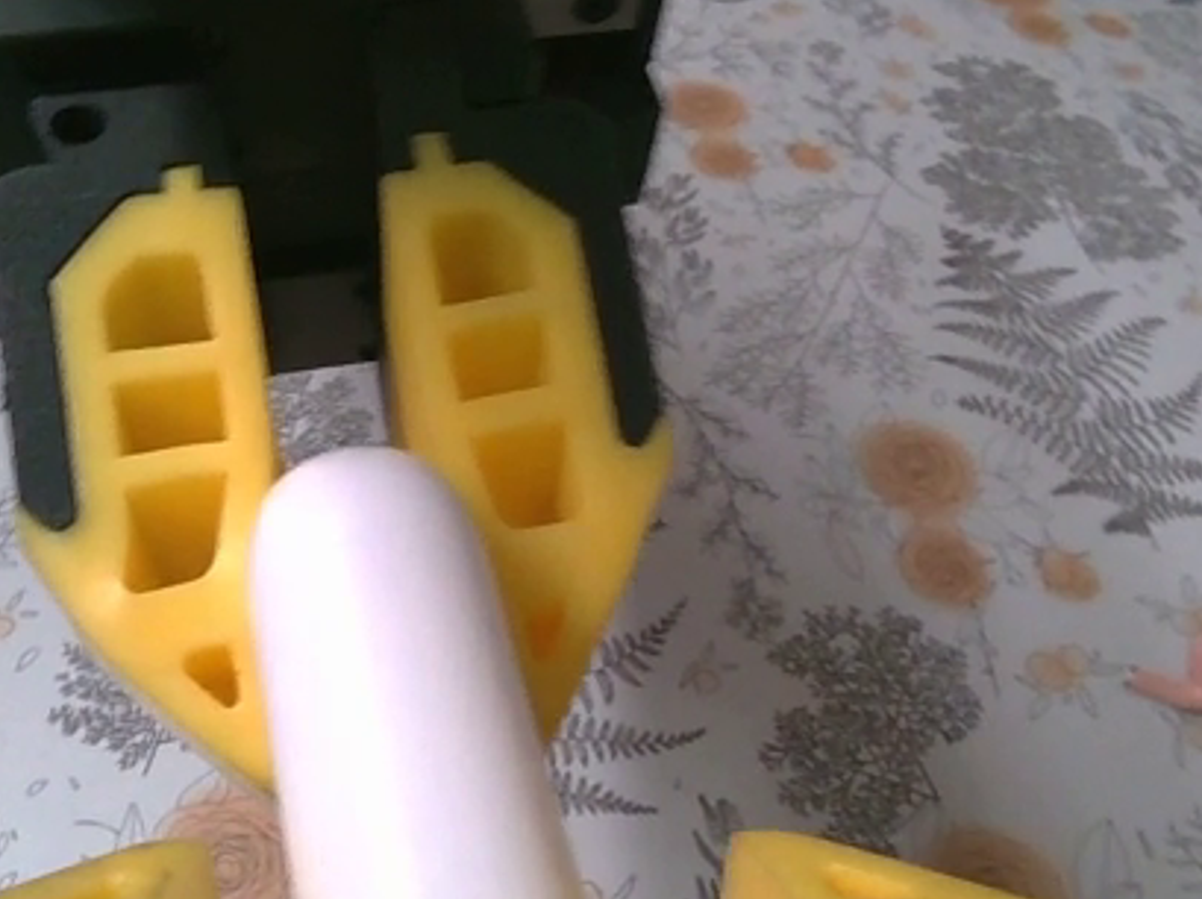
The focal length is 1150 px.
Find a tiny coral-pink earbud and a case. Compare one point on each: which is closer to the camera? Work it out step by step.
Tiny coral-pink earbud: at (1191, 680), depth: about 32.6 cm
Case: at (424, 841), depth: about 8.3 cm
Compare the depths: 8.3 < 32.6
Closer: case
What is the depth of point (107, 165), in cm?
11.9
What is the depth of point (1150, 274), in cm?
45.6
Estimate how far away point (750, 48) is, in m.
0.557
